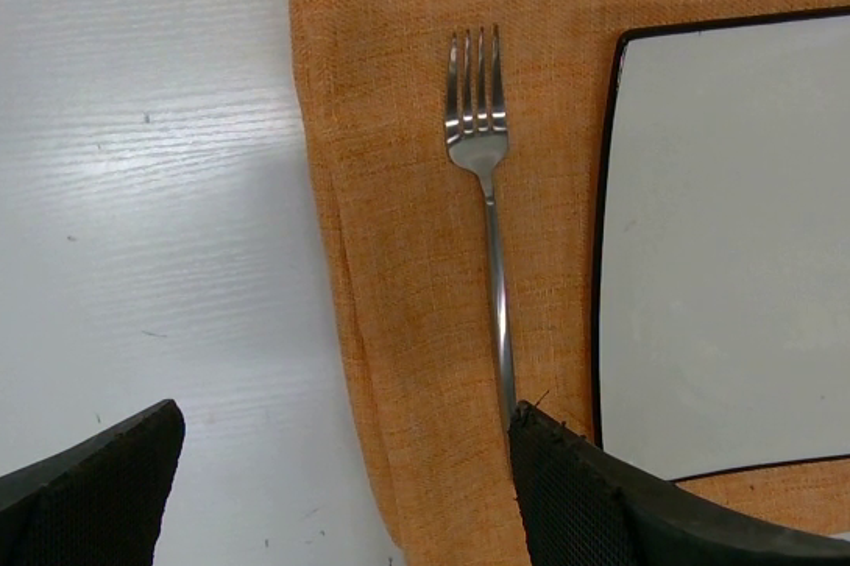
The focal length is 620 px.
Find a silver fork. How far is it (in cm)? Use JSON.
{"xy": [476, 133], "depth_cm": 25.8}
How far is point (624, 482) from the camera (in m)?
0.094
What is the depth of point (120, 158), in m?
0.264
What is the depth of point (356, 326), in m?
0.279
